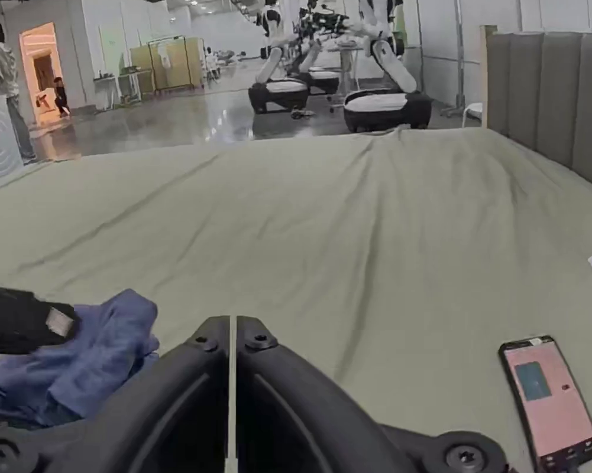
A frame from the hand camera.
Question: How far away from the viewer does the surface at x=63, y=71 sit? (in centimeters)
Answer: The camera is 551.5 centimeters from the surface at x=63, y=71.

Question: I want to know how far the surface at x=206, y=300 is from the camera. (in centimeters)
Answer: It's roughly 44.3 centimeters from the lens.

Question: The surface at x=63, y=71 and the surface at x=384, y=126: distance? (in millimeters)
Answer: I get 7082 millimeters.

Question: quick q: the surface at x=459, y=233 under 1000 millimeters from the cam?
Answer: yes

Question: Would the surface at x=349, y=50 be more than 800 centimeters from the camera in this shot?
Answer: no

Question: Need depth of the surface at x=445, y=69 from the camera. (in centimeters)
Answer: Maybe 321.9 centimeters.

